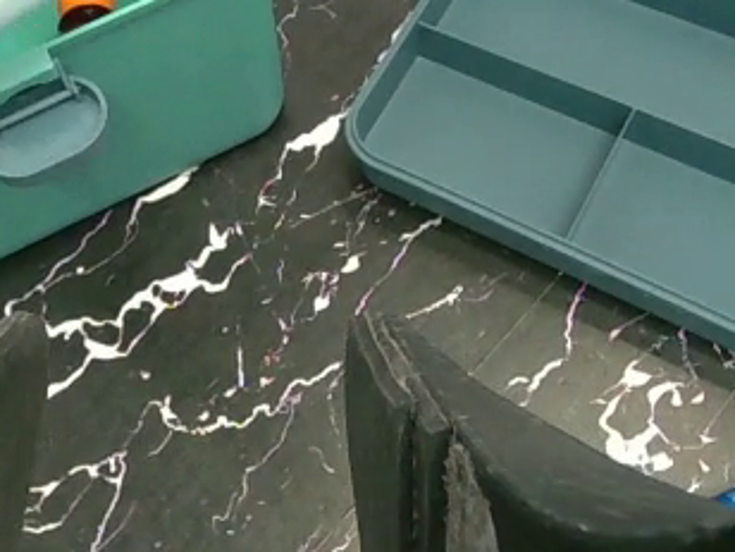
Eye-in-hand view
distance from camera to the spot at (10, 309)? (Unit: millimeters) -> 412 mm
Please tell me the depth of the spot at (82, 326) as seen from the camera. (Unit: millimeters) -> 408 mm
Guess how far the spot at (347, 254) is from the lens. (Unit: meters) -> 0.419 m
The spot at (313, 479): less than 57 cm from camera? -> yes
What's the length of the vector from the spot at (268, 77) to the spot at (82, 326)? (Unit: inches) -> 5.4 in
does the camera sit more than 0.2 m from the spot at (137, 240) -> yes
